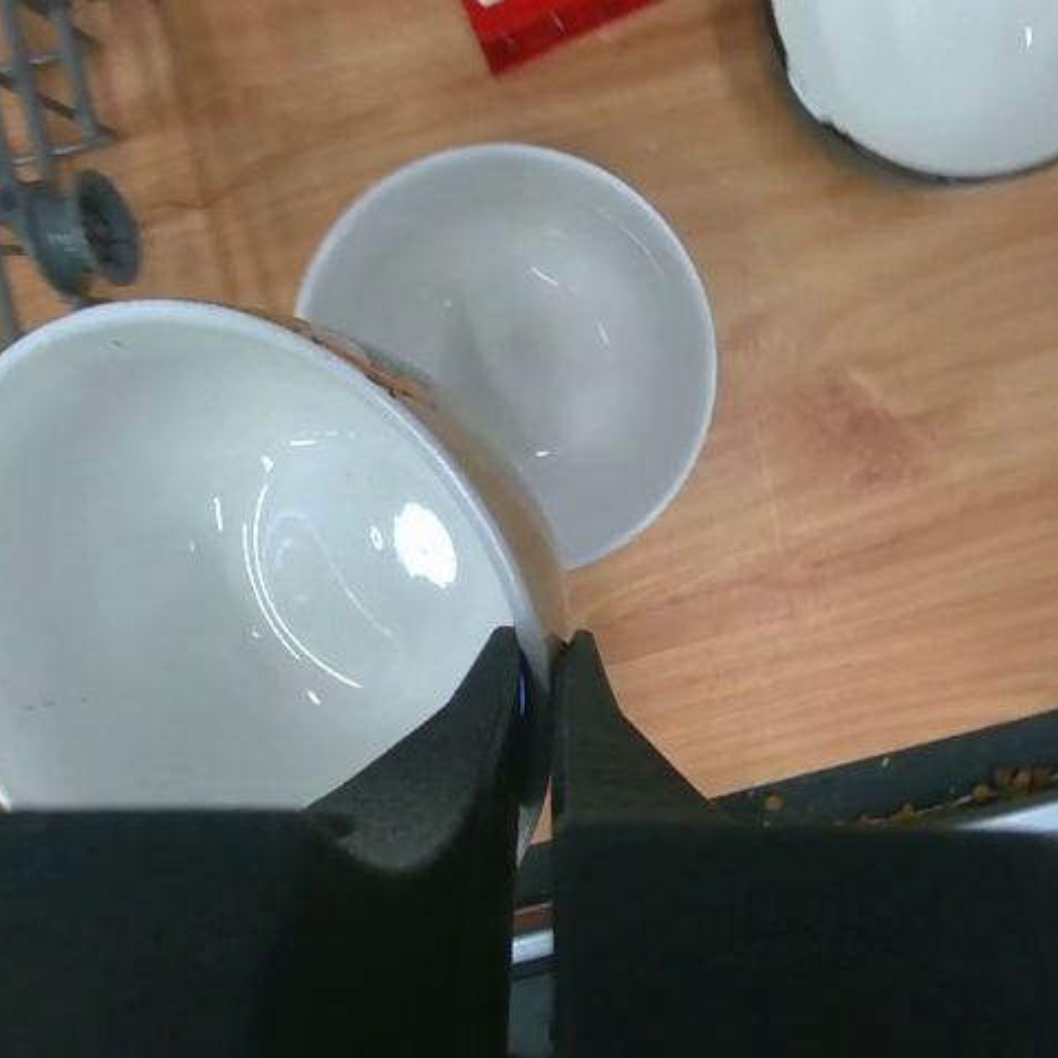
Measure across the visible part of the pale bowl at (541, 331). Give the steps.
Actual span ≈ 11.2 cm
Opposite edges: (386, 177), (694, 464)
Span in pixels = √((694 − 386)² + (464 − 177)²) = 421 px
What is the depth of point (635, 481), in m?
0.263
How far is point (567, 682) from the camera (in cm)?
11.6
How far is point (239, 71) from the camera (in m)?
0.310
